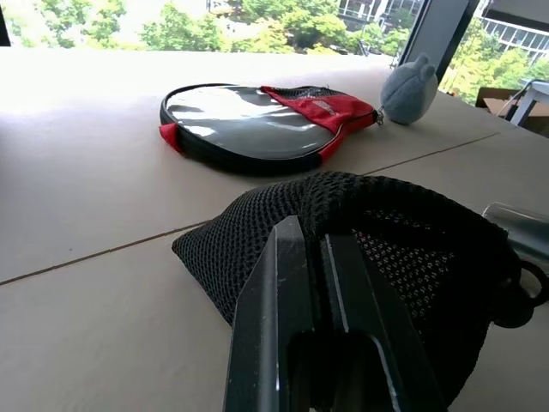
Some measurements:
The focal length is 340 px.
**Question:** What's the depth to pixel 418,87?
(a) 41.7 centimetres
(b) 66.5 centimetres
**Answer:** a

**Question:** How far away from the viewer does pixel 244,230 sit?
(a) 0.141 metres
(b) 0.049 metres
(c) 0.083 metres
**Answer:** a

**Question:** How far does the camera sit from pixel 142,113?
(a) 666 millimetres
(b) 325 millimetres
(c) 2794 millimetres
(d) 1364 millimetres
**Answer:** b

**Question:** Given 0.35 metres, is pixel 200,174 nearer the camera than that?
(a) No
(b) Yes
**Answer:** b

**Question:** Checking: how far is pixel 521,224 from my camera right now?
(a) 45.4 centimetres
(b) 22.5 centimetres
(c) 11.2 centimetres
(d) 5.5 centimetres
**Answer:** b

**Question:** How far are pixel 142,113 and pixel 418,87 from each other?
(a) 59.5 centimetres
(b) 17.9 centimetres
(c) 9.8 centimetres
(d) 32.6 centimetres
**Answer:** d

